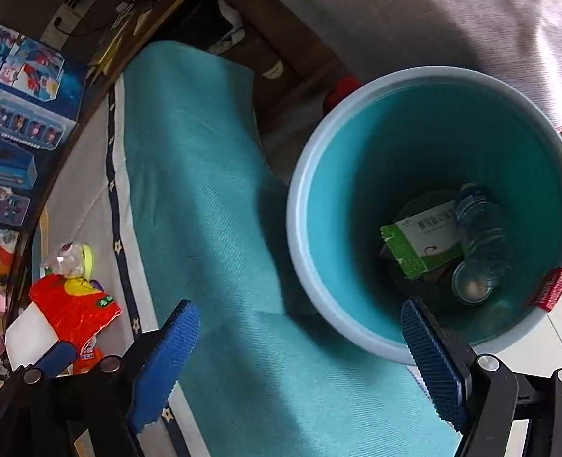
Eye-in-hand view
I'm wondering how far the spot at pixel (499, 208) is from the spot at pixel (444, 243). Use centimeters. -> 8.1cm.
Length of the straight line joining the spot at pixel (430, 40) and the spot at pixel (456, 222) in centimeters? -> 21.8cm.
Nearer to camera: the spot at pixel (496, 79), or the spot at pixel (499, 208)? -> The spot at pixel (496, 79).
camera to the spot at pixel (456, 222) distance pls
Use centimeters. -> 32.8cm.
